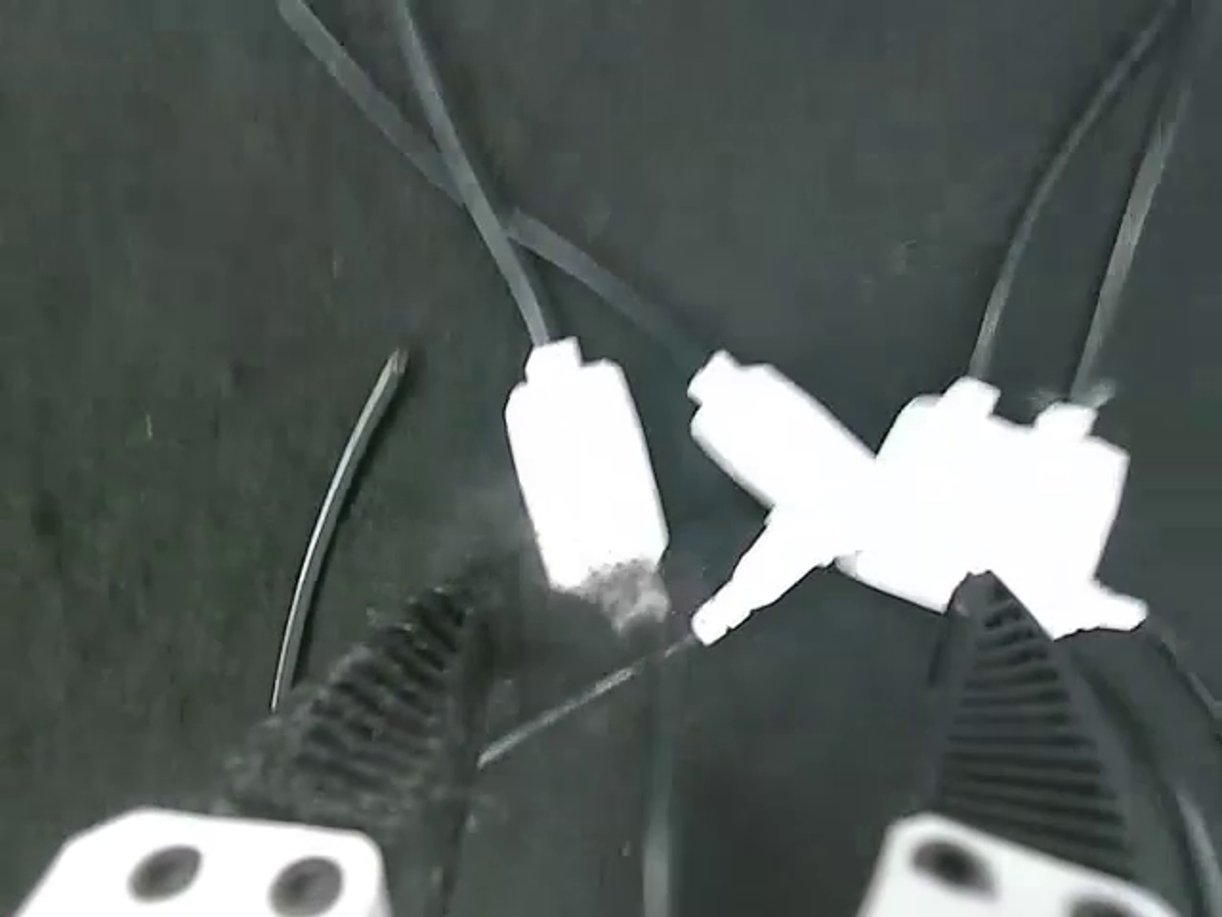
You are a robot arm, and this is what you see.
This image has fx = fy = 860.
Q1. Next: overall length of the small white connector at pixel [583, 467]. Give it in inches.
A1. about 2.4 inches

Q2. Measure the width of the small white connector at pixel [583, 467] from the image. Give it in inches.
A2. about 1.3 inches

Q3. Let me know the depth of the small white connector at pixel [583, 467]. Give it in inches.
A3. about 8.6 inches

